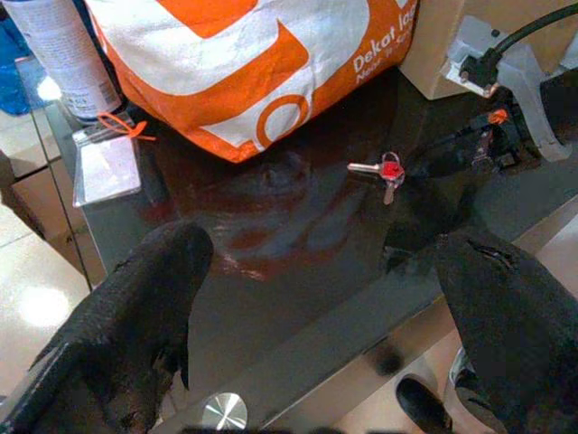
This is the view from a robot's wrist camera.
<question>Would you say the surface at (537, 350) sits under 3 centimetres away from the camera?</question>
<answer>No.</answer>
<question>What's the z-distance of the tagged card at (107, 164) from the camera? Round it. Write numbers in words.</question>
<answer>Thirty-eight centimetres.</answer>
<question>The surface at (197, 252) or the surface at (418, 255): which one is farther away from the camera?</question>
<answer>The surface at (418, 255).</answer>
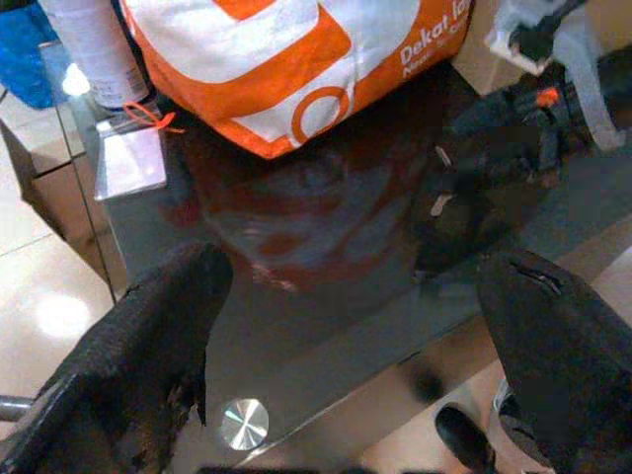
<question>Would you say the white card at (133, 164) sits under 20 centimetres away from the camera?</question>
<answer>No.</answer>
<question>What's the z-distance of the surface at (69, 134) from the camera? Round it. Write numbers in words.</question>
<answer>Forty-two centimetres.</answer>
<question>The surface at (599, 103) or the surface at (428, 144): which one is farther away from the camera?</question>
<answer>The surface at (428, 144).</answer>
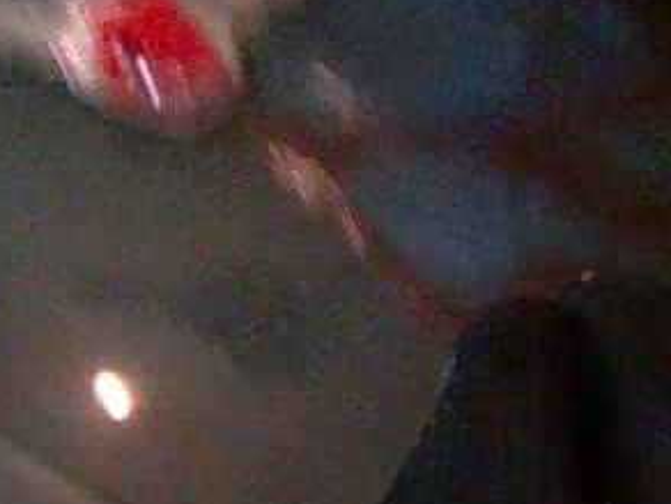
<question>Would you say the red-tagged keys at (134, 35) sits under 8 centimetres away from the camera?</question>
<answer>No.</answer>
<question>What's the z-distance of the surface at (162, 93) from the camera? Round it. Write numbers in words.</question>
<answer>Sixteen centimetres.</answer>
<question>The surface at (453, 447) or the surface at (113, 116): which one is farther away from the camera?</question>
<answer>The surface at (113, 116).</answer>
